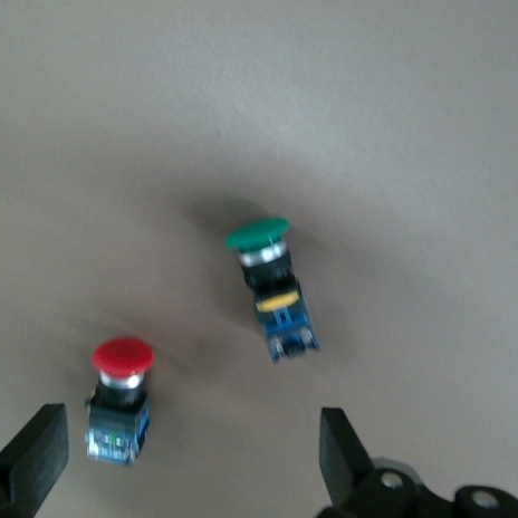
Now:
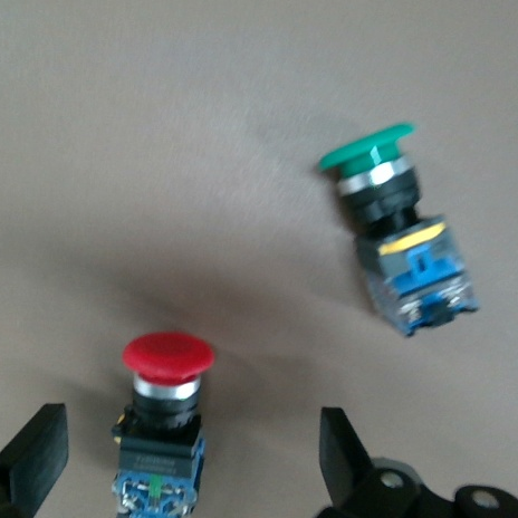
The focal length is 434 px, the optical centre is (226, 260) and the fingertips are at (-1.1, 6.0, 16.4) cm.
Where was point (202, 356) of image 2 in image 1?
[145, 358]
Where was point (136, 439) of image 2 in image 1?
[101, 408]
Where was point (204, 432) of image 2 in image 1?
[147, 403]
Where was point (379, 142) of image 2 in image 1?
[267, 234]
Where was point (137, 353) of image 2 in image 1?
[101, 356]
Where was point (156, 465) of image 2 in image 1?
[113, 426]
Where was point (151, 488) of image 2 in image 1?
[110, 440]
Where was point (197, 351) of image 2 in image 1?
[141, 354]
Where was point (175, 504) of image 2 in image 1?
[125, 450]
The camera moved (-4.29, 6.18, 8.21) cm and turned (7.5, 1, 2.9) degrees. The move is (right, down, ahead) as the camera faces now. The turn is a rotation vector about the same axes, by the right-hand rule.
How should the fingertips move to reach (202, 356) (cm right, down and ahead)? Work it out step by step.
In image 1: (145, 358)
Lens distortion: small
With the camera's turn undone = (145, 358) rotated by (-7.5, -1, -2.9) degrees = (140, 425)
Disparity in y = 425 - 356 = 69 px
Pixels from centre = 425 - 260 = 165 px
Depth = (focal length · move down - pixels from centre · move ahead) / disparity = (434 · 6.18 - 165 · 8.21) / 69 = (2682.12 - 1354.65) / 69 = 1327.47 / 69 = 19.2 cm
Right of the camera = (x - centre x) · depth / focal length = (202 - 226) · 19.2 / 434 = -1.1 cm
Down from the camera = (y - centre y) · depth / focal length = (356 - 260) · 19.2 / 434 = 4.2 cm
Offset = (right, down, depth) - fingertips = (-1.1, 4.2, 19.2) - (-1.1, 6.0, 16.4) = (0.0, -1.8, 2.8) cm
Between the fingers? no
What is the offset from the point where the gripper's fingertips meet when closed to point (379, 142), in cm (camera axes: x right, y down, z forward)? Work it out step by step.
In image 1: (267, 234)
Lens distortion: small
With the camera's turn undone = (267, 234) rotated by (-7.5, -1, -2.9) degrees = (259, 289)
Disparity in y = 289 - 142 = 147 px
Pixels from centre = 289 - 260 = 29 px
Depth = (focal length · move down - pixels from centre · move ahead) / disparity = (434 · 6.18 - 29 · 8.21) / 147 = (2682.12 - 238.09) / 147 = 2444.03 / 147 = 16.6 cm
Right of the camera = (x - centre x) · depth / focal length = (379 - 226) · 16.6 / 434 = 5.9 cm
Down from the camera = (y - centre y) · depth / focal length = (142 - 260) · 16.6 / 434 = -4.5 cm
Offset = (right, down, depth) - fingertips = (5.9, -4.5, 16.6) - (-1.1, 6.0, 16.4) = (7.0, -10.5, 0.2) cm
Between the fingers? no
